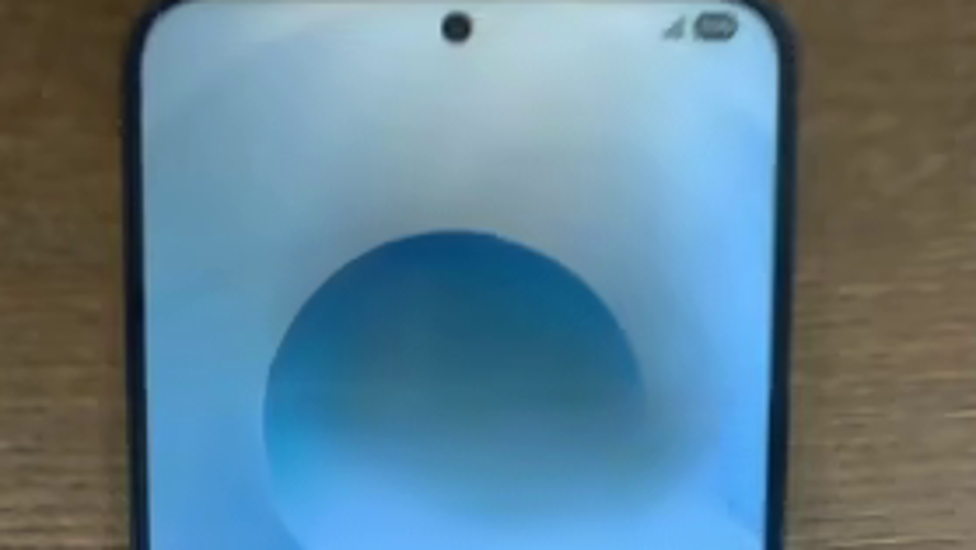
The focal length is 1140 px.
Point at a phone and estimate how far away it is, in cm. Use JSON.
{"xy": [463, 176], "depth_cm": 13.1}
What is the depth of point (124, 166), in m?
0.134
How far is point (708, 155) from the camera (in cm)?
13.1
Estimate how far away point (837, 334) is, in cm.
13.8
